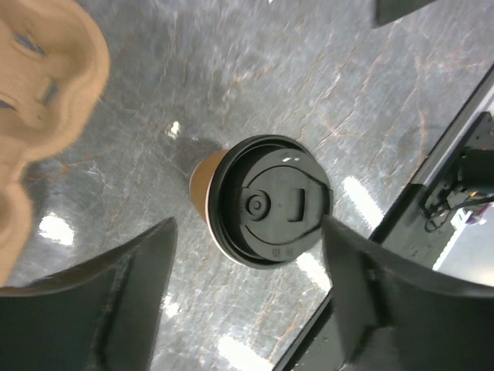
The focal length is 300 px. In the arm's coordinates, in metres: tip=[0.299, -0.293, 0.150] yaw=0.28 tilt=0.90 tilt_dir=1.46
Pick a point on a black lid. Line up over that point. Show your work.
Black lid: at (270, 197)
Going straight down, the gripper lands at: (225, 215)
Offset right in the picture ≈ 0.026 m
Offset up in the picture ≈ 0.009 m
Picture right, in the arm's axes = (cos(yaw), sin(yaw)) = (cos(0.28), sin(0.28)) = (0.961, 0.276)
Picture up, in the arm's axes = (-sin(yaw), cos(yaw)) = (-0.276, 0.961)
Move = offset right × picture right + offset up × picture up = 0.026 × (0.961, 0.276) + 0.009 × (-0.276, 0.961) = (0.023, 0.016) m
Goal = tip + move = (0.299, -0.293) + (0.023, 0.016) = (0.322, -0.277) m
Distance to move = √(0.023² + 0.016²) = 0.028 m
Lined up before moving (within 0.02 m)? 0.028 ≥ 0.02, so no
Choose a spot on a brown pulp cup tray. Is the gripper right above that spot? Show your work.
Brown pulp cup tray: at (54, 50)
Going straight down, the gripper lands at: (225, 215)
Offset right in the picture ≈ -0.094 m
Offset up in the picture ≈ 0.110 m
Picture right, in the arm's axes = (cos(yaw), sin(yaw)) = (cos(0.28), sin(0.28)) = (0.961, 0.276)
Picture up, in the arm's axes = (-sin(yaw), cos(yaw)) = (-0.276, 0.961)
Move = offset right × picture right + offset up × picture up = -0.094 × (0.961, 0.276) + 0.110 × (-0.276, 0.961) = (-0.121, 0.080) m
Goal = tip + move = (0.299, -0.293) + (-0.121, 0.080) = (0.178, -0.213) m
Distance to move = √((-0.121)² + 0.080²) = 0.145 m
Lined up (within 0.02 m)? 0.145 ≥ 0.02, so no
